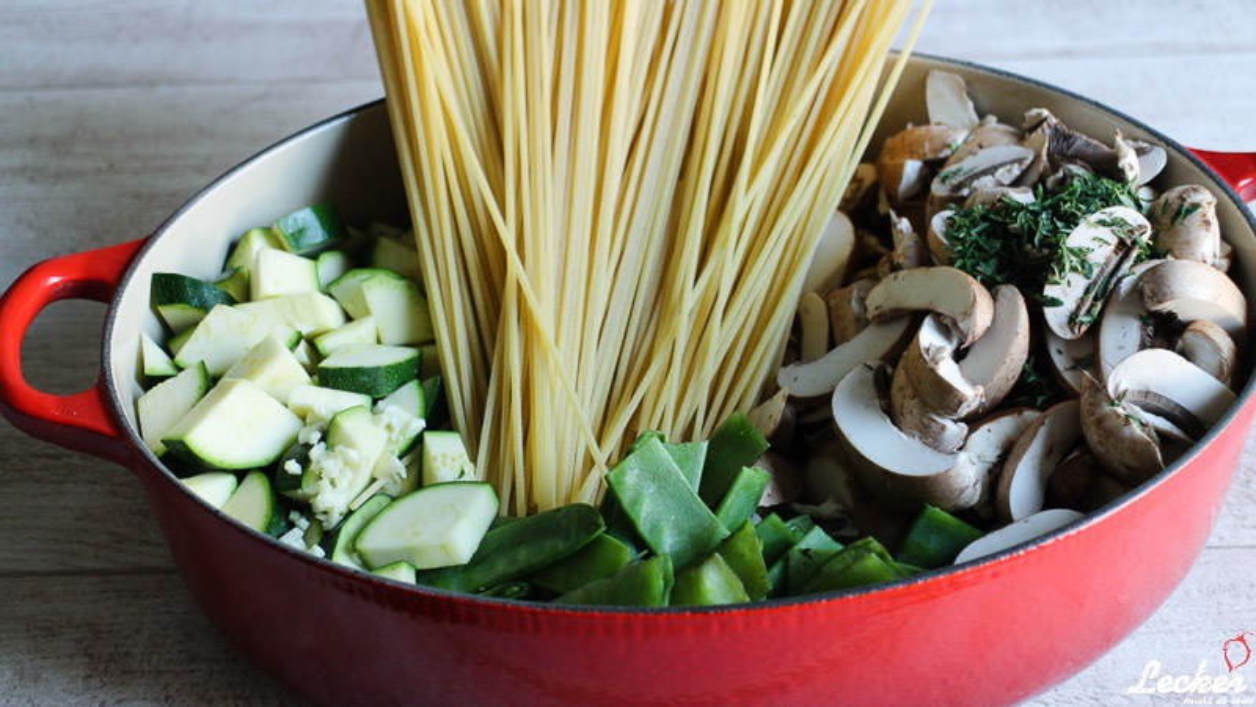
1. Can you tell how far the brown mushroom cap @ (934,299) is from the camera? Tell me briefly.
590 mm or so.
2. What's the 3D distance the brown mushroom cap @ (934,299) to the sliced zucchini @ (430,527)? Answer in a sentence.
It's about 159 mm.
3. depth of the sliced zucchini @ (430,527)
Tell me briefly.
About 552 mm from the camera.
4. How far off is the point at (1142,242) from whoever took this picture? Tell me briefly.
601 mm, roughly.
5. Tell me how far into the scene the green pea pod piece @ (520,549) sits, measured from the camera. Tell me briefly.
554 mm or so.
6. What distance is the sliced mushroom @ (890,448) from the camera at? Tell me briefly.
575 mm.
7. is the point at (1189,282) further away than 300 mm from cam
yes
